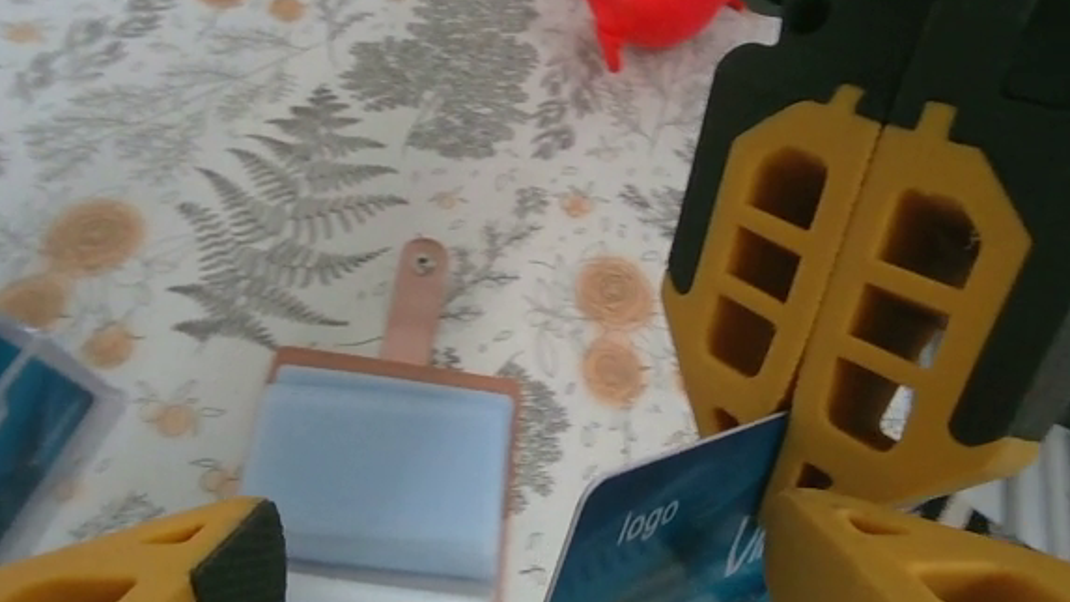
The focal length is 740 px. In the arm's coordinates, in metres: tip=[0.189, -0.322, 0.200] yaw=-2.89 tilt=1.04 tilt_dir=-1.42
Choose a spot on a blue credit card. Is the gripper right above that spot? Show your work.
Blue credit card: pixel (665, 586)
Where the gripper would land: (522, 530)
Error right in the image: about 0.020 m
Error up in the image: about -0.005 m
Image right, in the arm's axes = (cos(yaw), sin(yaw)) = (cos(-2.89), sin(-2.89)) = (-0.969, -0.249)
Image up, in the arm's axes = (-sin(yaw), cos(yaw)) = (0.249, -0.969)
Move = error right * image right + error up * image up = 0.020 * (-0.969, -0.249) + (-0.005) * (0.249, -0.969) = (-0.021, 0.000) m
Target = tip + move = (0.189, -0.322) + (-0.021, 0.000) = (0.168, -0.322) m
Distance to move = sqrt((-0.021)^2 + 0.000^2) = 0.021 m
Lined up (within 0.02 m)? 0.021 >= 0.02, so no
